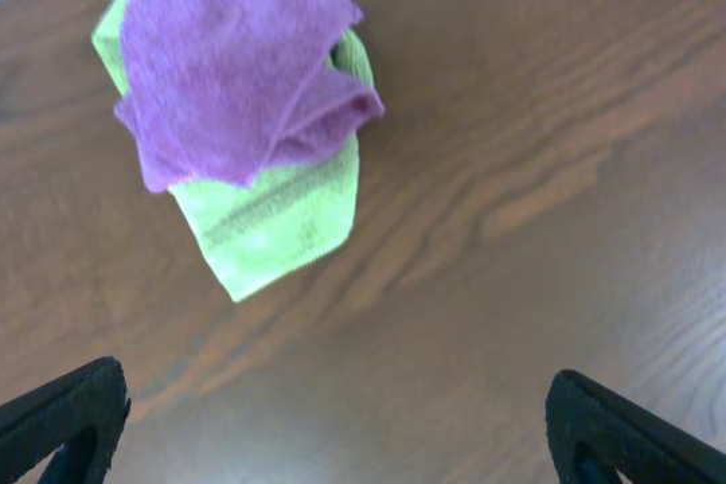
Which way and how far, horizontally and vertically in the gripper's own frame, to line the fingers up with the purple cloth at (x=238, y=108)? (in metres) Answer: left: 0.063 m and up: 0.032 m
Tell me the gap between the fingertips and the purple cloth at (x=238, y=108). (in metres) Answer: around 0.227 m
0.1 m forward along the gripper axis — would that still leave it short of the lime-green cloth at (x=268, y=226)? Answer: yes
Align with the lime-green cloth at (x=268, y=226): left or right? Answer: left
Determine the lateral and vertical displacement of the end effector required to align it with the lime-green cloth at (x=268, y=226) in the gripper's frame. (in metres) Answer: left: 0.047 m and down: 0.045 m
